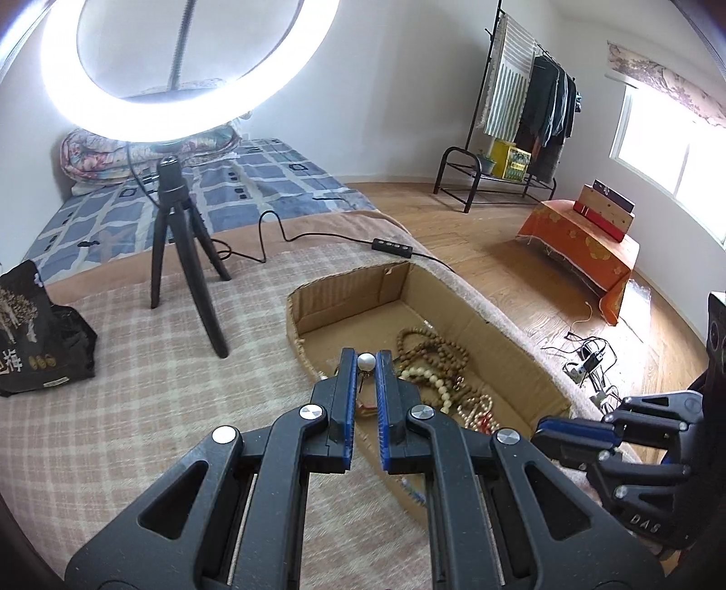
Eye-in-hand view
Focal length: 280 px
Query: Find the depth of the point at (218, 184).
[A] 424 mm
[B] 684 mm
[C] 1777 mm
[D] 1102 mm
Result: [B] 684 mm
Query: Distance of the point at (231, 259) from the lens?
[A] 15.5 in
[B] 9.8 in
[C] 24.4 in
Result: [A] 15.5 in
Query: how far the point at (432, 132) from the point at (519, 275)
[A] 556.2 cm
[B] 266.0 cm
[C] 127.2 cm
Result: [C] 127.2 cm
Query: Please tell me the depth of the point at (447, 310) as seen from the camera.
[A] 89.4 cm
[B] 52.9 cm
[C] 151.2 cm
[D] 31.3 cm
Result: [D] 31.3 cm
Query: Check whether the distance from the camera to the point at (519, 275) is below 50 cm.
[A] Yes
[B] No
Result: [B] No
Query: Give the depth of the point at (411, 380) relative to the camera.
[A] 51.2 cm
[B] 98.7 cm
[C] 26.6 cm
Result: [C] 26.6 cm
